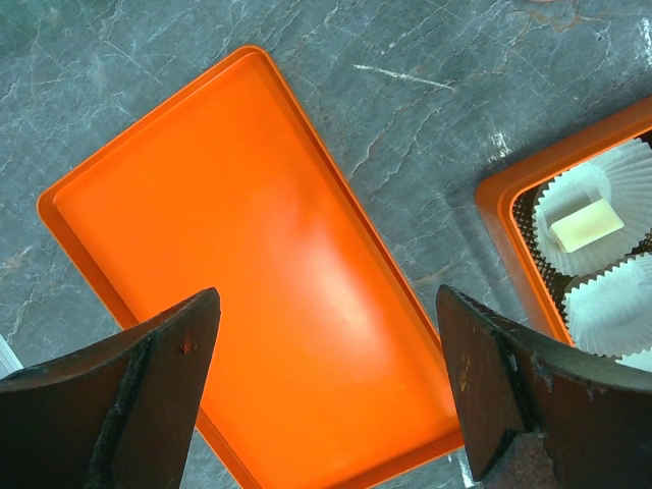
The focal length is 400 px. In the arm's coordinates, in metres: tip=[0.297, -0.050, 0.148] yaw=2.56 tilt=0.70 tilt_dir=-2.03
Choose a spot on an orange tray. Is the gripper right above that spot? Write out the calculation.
Orange tray: at (220, 193)
Spot straight below the gripper: (349, 237)
Offset right in the image ≈ -0.092 m
Offset up in the image ≈ 0.031 m
Image right, in the arm's axes = (cos(yaw), sin(yaw)) = (cos(2.56), sin(2.56)) = (-0.836, 0.549)
Image up, in the arm's axes = (-sin(yaw), cos(yaw)) = (-0.549, -0.836)
Move = offset right × image right + offset up × image up = -0.092 × (-0.836, 0.549) + 0.031 × (-0.549, -0.836) = (0.060, -0.076) m
Target = tip + move = (0.297, -0.050) + (0.060, -0.076) = (0.357, -0.126) m
Length of the move = √(0.060² + (-0.076)²) = 0.097 m
Lined up (within 0.02 m)? 0.097 ≥ 0.02, so no
